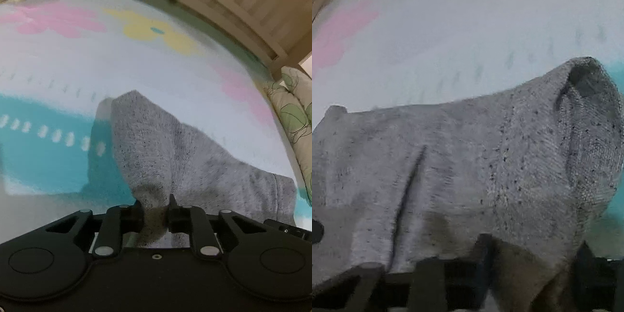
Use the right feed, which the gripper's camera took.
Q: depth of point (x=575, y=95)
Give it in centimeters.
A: 14.3 centimeters
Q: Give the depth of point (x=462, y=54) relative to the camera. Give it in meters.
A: 0.320 meters
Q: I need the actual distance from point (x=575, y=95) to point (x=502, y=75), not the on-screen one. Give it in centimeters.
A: 13.3 centimeters
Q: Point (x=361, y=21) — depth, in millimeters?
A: 572 millimeters
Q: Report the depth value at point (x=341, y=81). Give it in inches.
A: 18.7 inches
